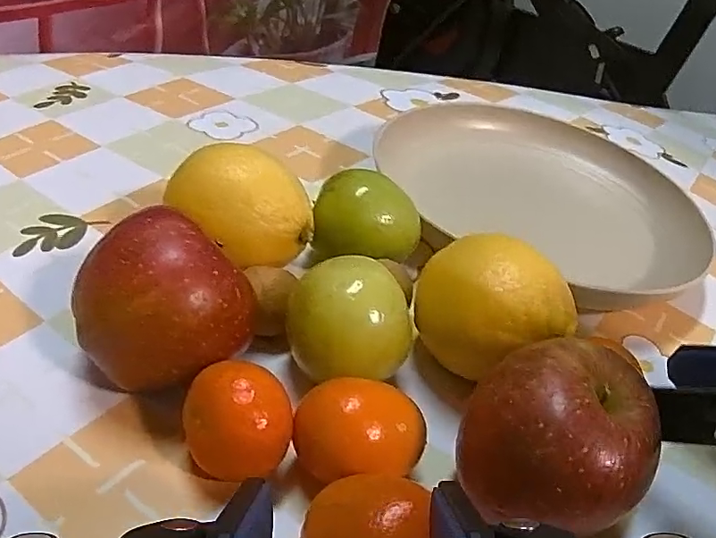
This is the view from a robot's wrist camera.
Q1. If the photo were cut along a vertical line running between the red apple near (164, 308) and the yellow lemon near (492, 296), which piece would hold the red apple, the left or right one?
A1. left

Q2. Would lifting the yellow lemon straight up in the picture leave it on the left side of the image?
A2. no

